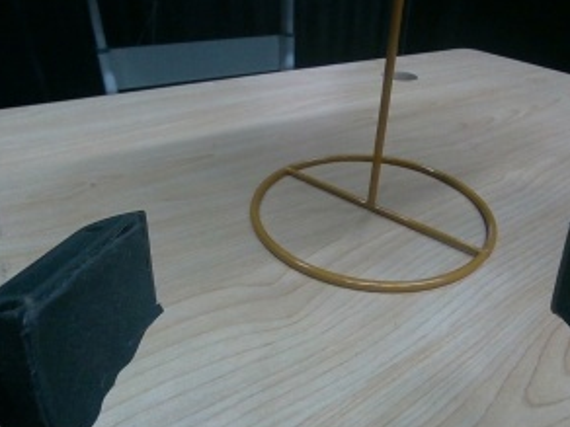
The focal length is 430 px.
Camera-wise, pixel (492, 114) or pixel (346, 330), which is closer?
Pixel (346, 330).
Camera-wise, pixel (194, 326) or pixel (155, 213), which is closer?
Pixel (194, 326).
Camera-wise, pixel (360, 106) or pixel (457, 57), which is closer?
Pixel (360, 106).
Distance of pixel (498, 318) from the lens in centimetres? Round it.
20 cm.
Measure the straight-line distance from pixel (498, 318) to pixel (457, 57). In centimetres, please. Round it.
59 cm.
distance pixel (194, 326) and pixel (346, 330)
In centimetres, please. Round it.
7 cm.
